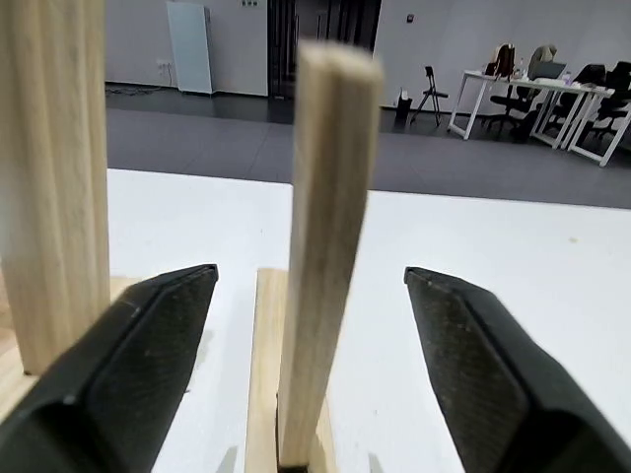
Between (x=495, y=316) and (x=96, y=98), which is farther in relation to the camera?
(x=96, y=98)

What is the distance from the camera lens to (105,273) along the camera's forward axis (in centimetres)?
13.3

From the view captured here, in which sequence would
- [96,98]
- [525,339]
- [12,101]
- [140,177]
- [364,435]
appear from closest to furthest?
[525,339], [12,101], [96,98], [364,435], [140,177]

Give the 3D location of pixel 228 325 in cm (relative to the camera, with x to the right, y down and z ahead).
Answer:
(-5.3, 4.5, 18.6)

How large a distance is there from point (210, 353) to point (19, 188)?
114 mm

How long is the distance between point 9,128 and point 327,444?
0.150m

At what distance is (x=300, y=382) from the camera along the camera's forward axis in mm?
79

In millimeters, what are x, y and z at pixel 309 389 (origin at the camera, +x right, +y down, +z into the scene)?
(-1, 37, 81)

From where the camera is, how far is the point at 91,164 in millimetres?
107

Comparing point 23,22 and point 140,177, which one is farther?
point 140,177

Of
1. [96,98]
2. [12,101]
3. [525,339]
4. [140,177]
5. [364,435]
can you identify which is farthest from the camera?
[140,177]

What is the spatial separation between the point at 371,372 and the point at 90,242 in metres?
0.147

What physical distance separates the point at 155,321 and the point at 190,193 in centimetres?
29.2

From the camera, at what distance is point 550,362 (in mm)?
55

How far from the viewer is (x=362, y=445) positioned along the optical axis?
136mm

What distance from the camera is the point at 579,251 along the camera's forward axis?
0.965ft

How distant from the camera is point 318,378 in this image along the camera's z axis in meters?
0.079

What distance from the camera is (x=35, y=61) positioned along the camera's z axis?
0.080 meters

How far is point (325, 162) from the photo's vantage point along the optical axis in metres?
0.048

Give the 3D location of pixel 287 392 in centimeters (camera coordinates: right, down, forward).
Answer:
(-0.7, 3.9, 8.5)

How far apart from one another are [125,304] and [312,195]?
0.048 meters

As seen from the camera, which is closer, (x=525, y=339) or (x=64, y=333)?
(x=525, y=339)

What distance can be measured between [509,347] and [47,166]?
0.134 m
